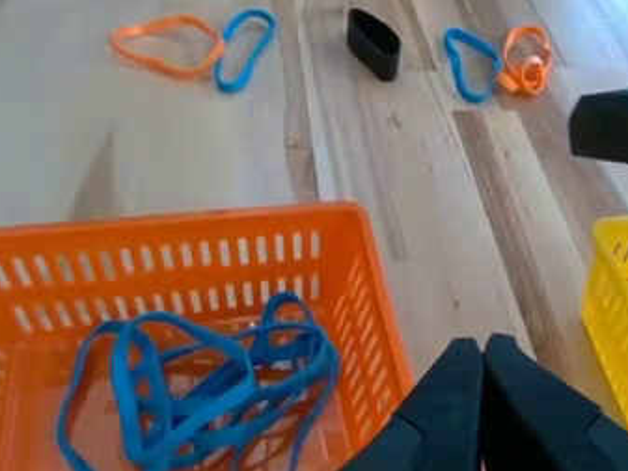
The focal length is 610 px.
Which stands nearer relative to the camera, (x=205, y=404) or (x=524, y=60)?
(x=205, y=404)

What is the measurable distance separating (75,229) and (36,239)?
1.3 cm

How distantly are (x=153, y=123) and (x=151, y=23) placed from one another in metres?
0.09

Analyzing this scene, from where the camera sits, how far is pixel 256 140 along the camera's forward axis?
0.34 meters

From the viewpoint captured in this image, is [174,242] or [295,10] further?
[295,10]

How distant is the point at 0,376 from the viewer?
0.803 feet

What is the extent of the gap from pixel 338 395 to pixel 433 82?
8.90 inches

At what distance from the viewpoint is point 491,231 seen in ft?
1.01

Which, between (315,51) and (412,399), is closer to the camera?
(412,399)

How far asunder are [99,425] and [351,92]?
0.763ft

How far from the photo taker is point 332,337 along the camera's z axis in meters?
0.26

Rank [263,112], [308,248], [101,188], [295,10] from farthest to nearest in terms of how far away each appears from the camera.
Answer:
[295,10], [263,112], [101,188], [308,248]

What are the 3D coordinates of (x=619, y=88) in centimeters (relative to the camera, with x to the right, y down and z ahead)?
(21.2, -10.4, 39.4)

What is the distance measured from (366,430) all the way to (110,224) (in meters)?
0.12

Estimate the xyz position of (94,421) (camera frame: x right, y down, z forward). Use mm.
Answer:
(-80, 70, 240)

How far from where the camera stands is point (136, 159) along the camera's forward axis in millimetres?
332

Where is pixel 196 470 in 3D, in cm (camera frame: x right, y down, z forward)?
(-4.1, 8.5, 22.6)

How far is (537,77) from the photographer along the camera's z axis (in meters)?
0.38

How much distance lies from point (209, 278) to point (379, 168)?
0.408 feet

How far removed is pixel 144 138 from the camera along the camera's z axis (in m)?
0.34

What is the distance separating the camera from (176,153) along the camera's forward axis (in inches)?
13.17

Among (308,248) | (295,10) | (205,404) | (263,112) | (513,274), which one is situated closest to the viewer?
(205,404)

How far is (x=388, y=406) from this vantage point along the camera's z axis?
0.20 m
